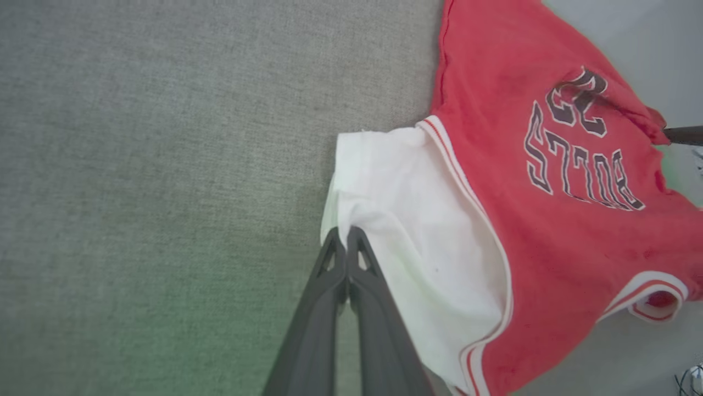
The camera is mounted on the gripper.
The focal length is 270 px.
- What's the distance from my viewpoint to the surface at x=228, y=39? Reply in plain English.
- It's about 0.132 m away.
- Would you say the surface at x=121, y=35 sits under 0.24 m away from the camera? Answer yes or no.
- yes
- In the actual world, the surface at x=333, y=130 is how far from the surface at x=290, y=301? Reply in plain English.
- That's roughly 0.088 m.
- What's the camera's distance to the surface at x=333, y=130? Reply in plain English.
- 0.143 m.
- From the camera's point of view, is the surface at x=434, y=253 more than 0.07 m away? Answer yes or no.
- yes
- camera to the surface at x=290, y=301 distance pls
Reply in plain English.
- Somewhere near 0.122 m.
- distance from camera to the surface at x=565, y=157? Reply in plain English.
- That's 0.217 m.
